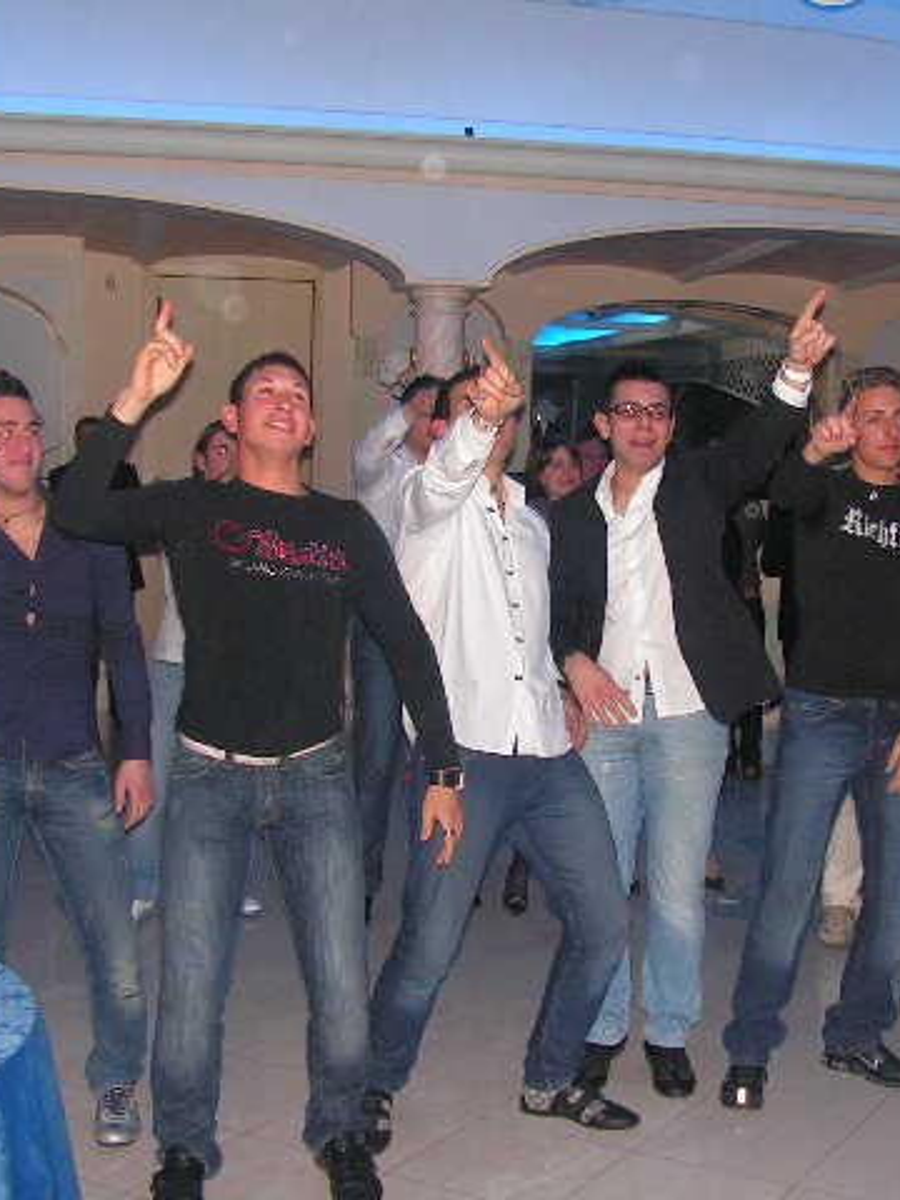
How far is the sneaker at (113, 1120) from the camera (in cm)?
384.0
